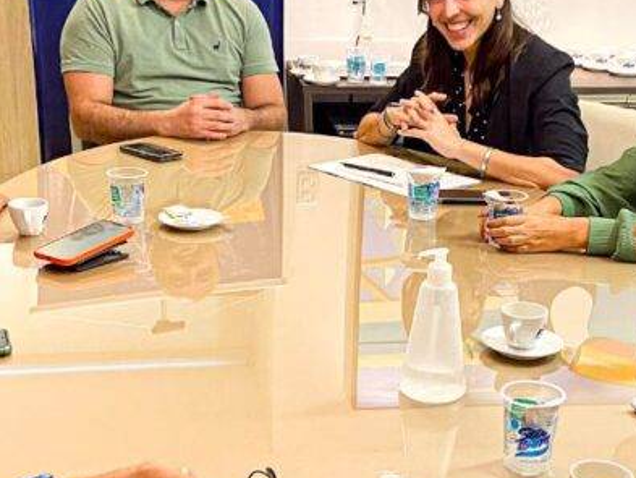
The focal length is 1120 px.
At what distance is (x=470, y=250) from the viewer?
2.32 metres

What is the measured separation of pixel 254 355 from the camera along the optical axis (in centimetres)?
175

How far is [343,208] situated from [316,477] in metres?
1.29

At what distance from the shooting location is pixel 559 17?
480 centimetres

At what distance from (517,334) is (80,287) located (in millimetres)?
817

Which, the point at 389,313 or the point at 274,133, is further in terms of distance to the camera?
the point at 274,133

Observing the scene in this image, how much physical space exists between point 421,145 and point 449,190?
0.46 m

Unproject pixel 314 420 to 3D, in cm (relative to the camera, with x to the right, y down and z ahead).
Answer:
(0, 25, 153)

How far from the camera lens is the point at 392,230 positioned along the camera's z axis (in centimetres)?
245

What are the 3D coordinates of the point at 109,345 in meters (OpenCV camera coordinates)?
(-0.33, 0.17, 1.80)

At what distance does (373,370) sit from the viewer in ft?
5.58

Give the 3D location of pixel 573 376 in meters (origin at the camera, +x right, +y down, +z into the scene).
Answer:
(0.39, 0.21, 1.69)

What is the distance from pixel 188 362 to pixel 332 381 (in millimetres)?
234

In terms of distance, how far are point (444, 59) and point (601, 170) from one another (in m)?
0.75

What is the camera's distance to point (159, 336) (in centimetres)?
184

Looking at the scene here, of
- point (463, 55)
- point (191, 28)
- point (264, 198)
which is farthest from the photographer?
point (191, 28)

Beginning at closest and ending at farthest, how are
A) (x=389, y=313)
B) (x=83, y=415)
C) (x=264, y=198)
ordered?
(x=83, y=415) < (x=389, y=313) < (x=264, y=198)

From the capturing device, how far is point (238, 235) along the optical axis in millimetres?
2379

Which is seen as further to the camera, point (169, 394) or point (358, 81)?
point (358, 81)

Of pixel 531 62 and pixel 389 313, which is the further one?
pixel 531 62

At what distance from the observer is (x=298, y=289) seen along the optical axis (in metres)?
2.04

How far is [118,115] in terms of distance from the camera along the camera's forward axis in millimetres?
3498

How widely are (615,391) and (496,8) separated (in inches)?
67.9
